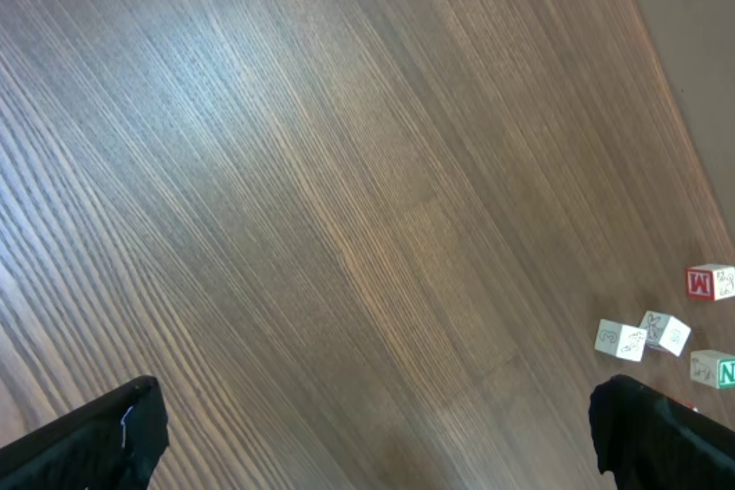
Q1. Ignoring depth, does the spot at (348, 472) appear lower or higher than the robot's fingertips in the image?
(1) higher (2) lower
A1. (2) lower

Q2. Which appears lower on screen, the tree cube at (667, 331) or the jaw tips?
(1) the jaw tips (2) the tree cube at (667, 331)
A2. (1) the jaw tips

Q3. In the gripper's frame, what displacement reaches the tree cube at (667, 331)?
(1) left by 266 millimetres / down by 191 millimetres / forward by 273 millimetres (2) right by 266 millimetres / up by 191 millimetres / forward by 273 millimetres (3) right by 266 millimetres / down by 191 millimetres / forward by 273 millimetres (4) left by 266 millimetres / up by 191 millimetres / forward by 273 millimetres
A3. (3) right by 266 millimetres / down by 191 millimetres / forward by 273 millimetres

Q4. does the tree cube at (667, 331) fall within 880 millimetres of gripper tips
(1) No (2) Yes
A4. (2) Yes

